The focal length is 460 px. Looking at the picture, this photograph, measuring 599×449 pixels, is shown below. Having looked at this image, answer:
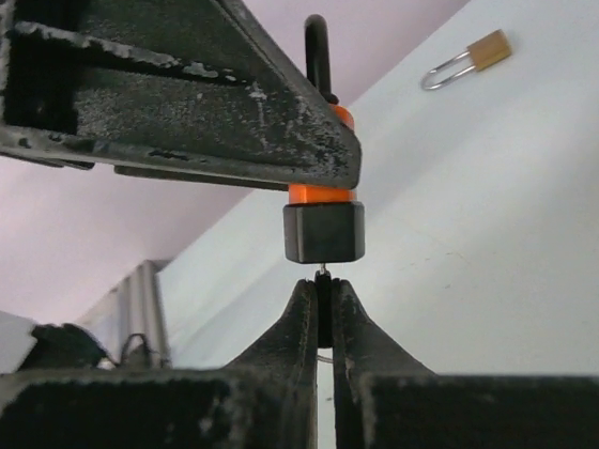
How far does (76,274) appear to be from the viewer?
756 mm

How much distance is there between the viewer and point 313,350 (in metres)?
0.090

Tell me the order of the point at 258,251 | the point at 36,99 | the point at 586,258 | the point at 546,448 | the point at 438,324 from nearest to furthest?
the point at 546,448, the point at 36,99, the point at 586,258, the point at 438,324, the point at 258,251

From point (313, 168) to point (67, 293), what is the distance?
0.764 meters

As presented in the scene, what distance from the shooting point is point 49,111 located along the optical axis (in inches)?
4.13

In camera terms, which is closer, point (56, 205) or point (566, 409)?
point (566, 409)

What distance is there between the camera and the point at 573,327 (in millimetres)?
289

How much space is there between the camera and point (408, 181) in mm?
499

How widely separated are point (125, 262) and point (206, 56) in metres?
0.721

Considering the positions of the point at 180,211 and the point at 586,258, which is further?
the point at 180,211

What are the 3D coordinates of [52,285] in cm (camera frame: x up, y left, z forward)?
(-9.8, 39.1, 75.2)

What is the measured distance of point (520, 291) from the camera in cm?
33.0

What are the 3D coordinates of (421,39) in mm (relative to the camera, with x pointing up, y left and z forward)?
(313, -207, 769)

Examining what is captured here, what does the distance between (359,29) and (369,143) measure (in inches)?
9.63

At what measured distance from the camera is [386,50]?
760 mm

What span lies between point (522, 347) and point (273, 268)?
1.001ft

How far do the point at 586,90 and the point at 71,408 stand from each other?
50.8cm

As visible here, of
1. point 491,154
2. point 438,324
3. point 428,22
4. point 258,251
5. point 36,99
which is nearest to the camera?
point 36,99

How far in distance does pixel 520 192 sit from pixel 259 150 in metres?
0.346

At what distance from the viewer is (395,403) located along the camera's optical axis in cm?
3.3

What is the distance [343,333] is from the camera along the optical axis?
9.6 centimetres

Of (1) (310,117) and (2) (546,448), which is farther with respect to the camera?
(1) (310,117)

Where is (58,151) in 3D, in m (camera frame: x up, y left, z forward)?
(0.015, 0.049, 0.098)
